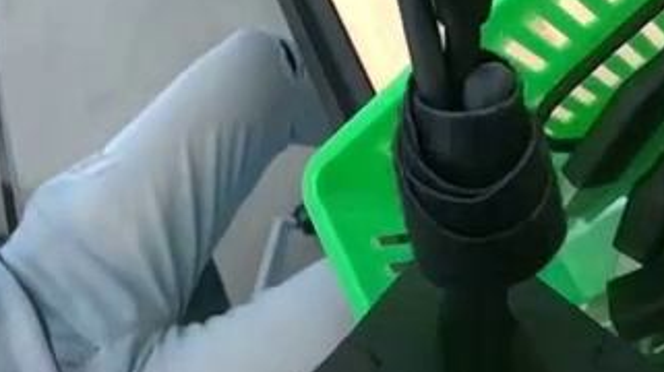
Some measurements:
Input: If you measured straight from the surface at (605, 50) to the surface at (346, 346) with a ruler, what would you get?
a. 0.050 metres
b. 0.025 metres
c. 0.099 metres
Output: c
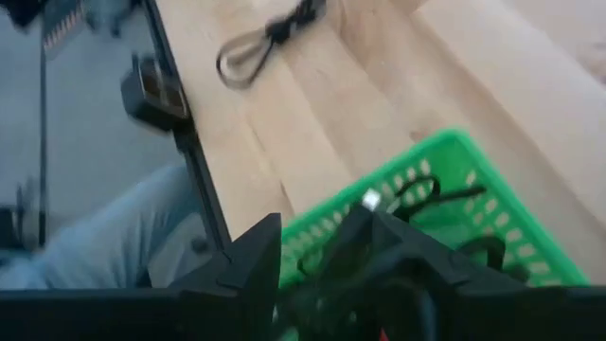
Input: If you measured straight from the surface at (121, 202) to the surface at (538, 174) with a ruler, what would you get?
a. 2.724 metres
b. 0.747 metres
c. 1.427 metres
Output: b
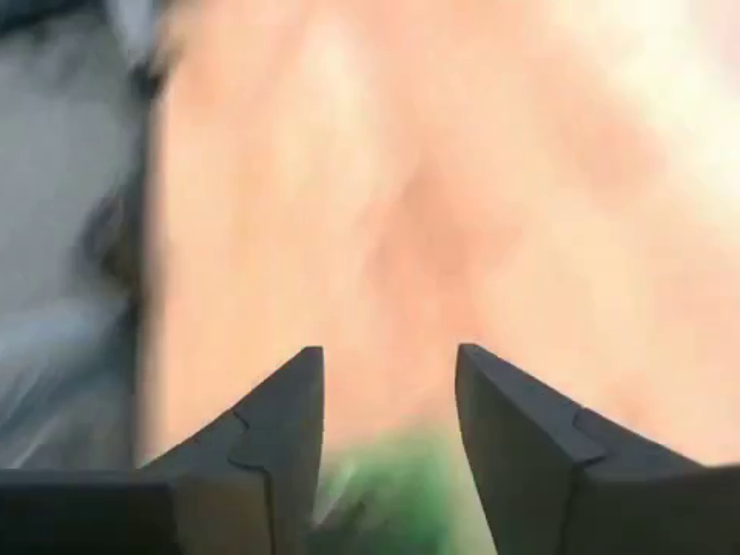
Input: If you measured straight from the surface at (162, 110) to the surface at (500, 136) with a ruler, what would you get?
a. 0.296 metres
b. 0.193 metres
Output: a
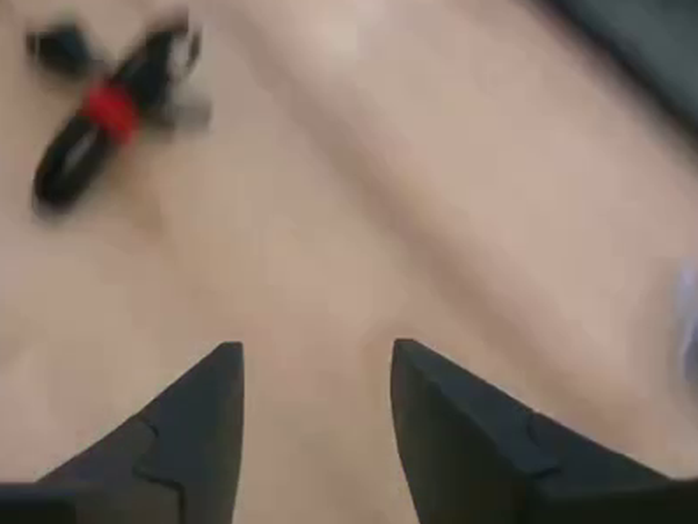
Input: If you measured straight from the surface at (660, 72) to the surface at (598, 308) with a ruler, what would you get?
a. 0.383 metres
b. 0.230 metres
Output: b
